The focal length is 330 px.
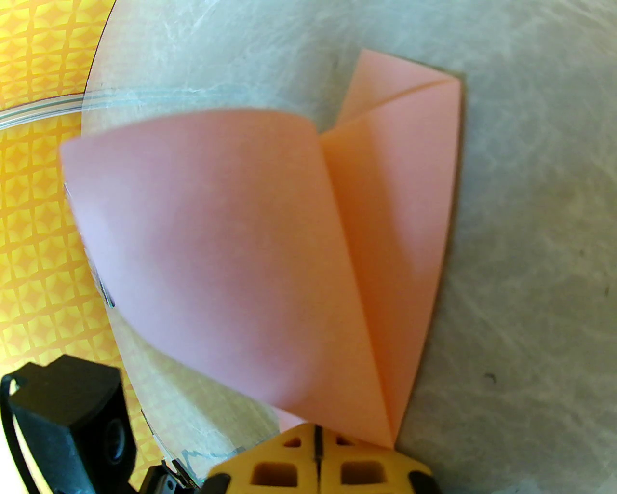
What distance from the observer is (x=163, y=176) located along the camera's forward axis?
0.067 metres

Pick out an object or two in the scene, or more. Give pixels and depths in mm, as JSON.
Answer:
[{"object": "paper", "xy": [216, 231], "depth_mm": 68}]

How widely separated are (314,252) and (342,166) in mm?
18

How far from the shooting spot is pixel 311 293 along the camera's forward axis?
0.221ft

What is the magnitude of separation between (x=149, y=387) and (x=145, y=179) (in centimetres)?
36.6

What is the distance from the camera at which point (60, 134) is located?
18.86 inches

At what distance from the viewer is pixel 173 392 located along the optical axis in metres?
0.236

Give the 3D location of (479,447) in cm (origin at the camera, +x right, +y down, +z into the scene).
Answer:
(3.5, 3.9, 5.4)

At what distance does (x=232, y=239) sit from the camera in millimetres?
68

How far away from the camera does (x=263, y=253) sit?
6.7 cm

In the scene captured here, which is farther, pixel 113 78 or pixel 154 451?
pixel 154 451

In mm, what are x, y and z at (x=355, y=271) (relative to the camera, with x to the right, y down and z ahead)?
(8, 1, 64)

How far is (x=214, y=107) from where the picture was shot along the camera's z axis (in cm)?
9.3

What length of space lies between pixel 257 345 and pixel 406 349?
1.36 inches

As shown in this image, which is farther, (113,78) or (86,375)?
(113,78)

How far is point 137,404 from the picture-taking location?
622mm

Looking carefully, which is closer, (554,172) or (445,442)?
(554,172)

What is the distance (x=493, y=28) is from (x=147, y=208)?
8.3 centimetres
